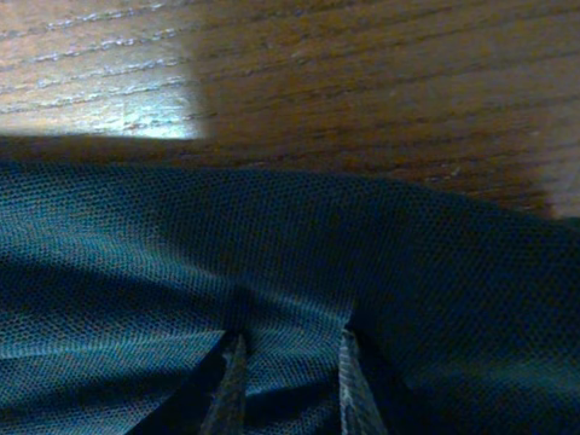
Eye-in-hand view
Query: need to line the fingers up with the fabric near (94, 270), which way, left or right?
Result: Left.
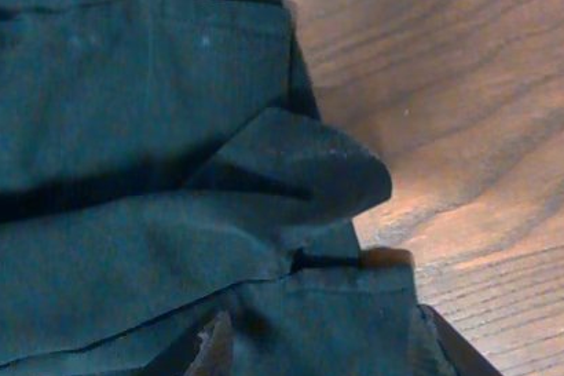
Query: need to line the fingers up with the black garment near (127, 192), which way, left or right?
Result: Left.
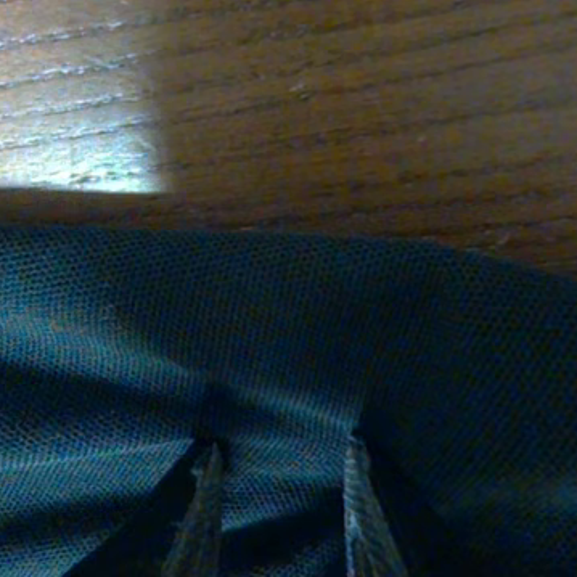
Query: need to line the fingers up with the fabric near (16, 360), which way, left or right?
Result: Left.
